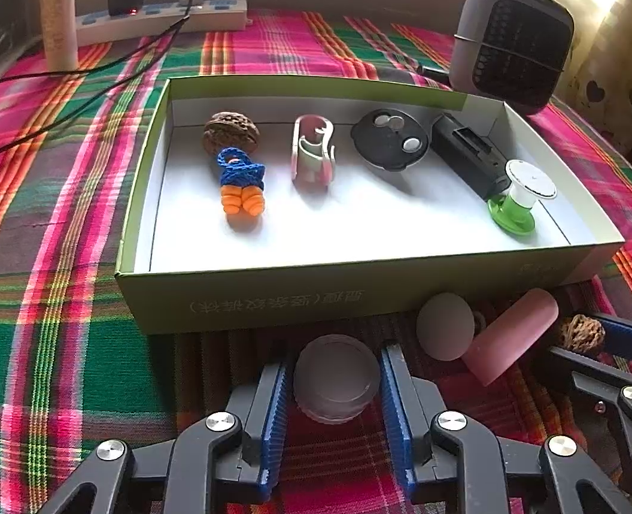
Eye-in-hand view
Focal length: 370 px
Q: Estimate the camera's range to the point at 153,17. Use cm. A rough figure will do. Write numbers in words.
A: Thirty-two centimetres
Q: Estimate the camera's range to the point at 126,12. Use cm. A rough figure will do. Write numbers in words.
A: Thirty-three centimetres
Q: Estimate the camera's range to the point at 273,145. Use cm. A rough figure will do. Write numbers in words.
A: Twenty-one centimetres
